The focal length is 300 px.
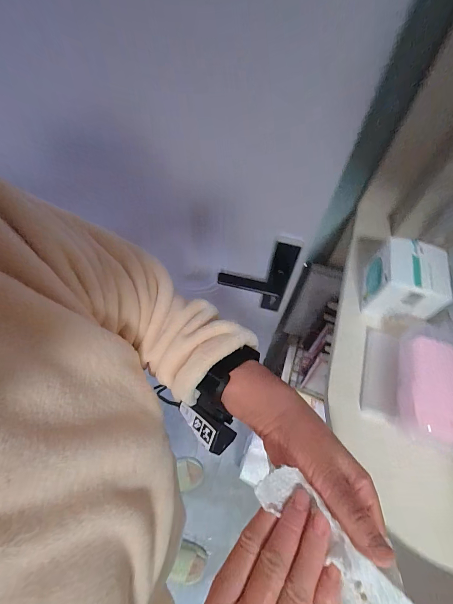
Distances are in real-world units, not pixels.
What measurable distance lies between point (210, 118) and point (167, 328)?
0.695 ft

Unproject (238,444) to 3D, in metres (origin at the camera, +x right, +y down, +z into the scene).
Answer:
(0.053, 0.587, 1.235)

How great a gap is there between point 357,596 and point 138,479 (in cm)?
19.0

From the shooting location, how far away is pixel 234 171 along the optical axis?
1.269 ft

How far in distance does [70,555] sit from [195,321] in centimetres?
20.6

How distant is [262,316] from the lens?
28.34 inches

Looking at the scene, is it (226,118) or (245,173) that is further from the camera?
(245,173)

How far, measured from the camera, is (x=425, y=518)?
1.007ft

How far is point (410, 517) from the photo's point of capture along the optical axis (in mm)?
312

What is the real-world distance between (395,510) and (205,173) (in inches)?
17.83

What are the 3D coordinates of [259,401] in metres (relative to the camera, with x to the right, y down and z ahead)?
(0.032, 0.094, 0.282)

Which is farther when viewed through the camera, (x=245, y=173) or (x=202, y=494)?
(x=202, y=494)

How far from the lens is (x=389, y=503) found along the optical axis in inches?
12.71

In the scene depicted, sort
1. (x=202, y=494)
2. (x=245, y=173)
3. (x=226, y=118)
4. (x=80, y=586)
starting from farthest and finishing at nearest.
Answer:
(x=202, y=494) → (x=245, y=173) → (x=226, y=118) → (x=80, y=586)

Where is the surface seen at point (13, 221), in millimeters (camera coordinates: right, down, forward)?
(-132, -50, 187)

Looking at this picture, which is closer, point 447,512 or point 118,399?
point 118,399

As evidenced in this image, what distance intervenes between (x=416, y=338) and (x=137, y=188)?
1.366ft

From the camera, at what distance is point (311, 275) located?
2.313ft

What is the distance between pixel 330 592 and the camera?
0.19m

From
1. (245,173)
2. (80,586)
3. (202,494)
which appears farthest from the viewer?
(202,494)

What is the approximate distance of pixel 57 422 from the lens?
0.20 meters

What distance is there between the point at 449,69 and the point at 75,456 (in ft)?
1.97

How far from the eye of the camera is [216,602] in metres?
0.20
